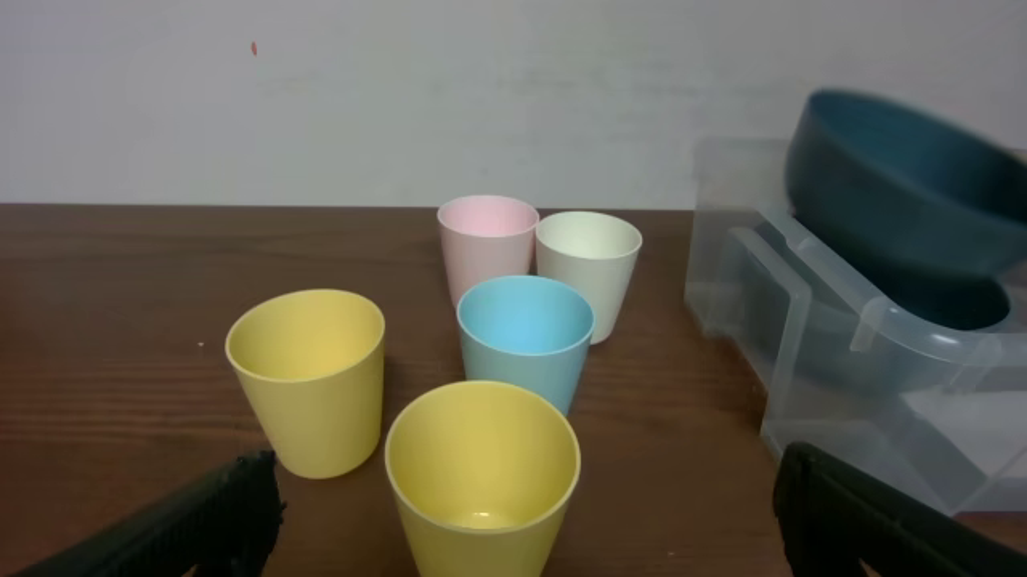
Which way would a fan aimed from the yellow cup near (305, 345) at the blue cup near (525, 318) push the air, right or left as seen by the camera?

right

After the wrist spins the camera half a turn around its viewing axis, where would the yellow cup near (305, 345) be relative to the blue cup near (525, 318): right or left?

right

